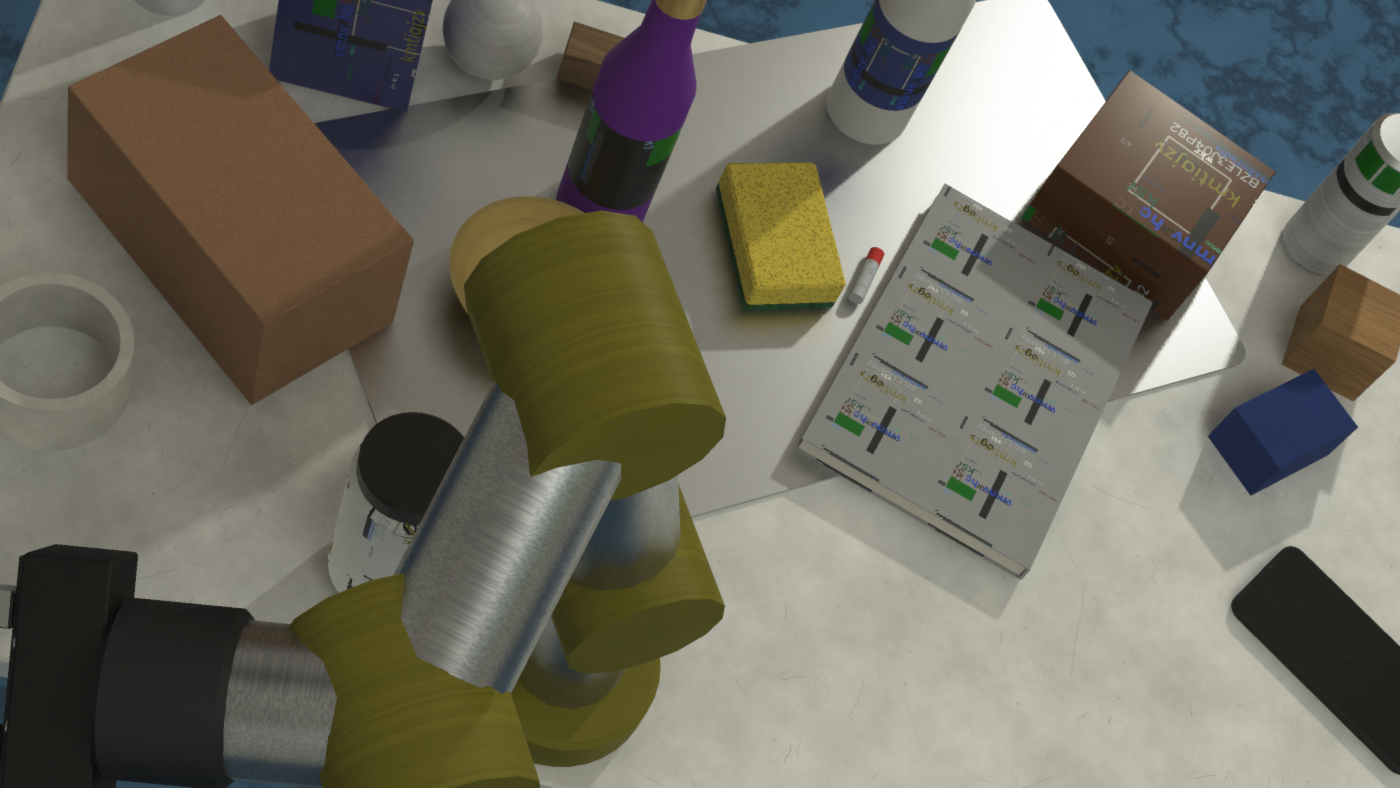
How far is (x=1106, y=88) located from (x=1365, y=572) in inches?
46.97

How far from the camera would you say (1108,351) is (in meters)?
1.449

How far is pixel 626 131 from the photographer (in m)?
1.304

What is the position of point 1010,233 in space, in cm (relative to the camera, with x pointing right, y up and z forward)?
(21.4, 11.0, 147.7)

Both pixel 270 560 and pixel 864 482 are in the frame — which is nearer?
pixel 270 560

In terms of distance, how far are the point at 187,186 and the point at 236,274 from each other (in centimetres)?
6.4

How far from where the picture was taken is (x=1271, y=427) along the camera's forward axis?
142.4cm

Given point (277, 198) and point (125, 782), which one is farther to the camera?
point (125, 782)

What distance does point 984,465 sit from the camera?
1.378 metres

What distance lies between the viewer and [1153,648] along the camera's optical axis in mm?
1365

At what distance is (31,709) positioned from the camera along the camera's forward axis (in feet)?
2.841

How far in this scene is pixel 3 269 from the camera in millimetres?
1290

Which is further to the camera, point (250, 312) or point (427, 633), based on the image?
point (250, 312)

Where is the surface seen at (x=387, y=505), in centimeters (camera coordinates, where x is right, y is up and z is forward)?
(-16.4, -5.8, 112.5)

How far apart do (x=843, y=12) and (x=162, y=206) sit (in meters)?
1.379

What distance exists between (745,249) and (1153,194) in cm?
28.9

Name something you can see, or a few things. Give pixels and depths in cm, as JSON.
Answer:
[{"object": "sponge", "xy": [780, 236], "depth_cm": 141.0}, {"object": "cube", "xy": [1346, 332], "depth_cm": 146.0}]

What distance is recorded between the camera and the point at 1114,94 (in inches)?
59.01
